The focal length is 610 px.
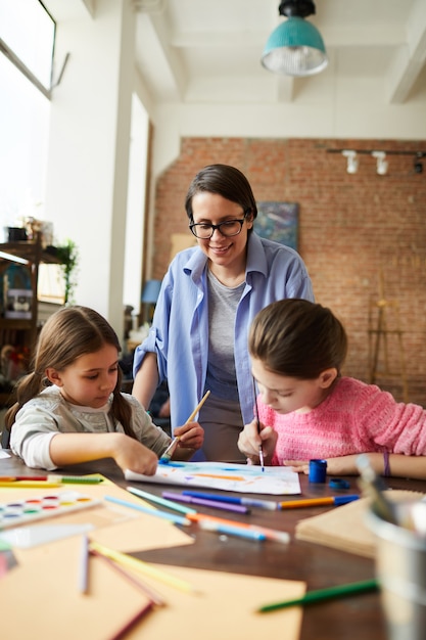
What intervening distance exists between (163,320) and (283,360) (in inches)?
32.5

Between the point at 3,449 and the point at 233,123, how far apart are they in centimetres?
676

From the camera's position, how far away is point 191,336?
199cm

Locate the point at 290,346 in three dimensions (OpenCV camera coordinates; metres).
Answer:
(0.17, 0.06, 1.32)

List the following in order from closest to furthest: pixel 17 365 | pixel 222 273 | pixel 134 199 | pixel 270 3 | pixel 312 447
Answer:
pixel 312 447, pixel 222 273, pixel 17 365, pixel 270 3, pixel 134 199

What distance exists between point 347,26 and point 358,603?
6398 mm

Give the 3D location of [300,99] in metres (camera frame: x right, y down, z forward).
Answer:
(1.07, -2.69, 7.46)

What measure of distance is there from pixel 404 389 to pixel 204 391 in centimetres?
572

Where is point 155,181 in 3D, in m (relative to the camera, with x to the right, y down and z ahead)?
(-0.72, -1.74, 7.66)

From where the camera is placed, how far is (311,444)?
4.72 ft

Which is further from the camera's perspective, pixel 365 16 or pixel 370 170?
pixel 370 170

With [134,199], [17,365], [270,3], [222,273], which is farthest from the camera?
[134,199]

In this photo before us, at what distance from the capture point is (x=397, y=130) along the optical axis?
7434mm

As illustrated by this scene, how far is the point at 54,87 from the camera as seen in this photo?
463cm

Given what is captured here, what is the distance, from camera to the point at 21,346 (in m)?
4.11

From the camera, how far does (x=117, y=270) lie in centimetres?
476

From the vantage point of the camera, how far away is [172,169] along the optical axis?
302 inches

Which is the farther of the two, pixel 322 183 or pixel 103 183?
pixel 322 183

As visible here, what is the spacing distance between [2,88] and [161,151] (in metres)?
3.51

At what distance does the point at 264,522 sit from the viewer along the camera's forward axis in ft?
2.91

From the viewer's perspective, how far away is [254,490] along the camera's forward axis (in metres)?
1.09

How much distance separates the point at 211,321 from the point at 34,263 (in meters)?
2.17

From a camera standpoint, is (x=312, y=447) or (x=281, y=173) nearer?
(x=312, y=447)
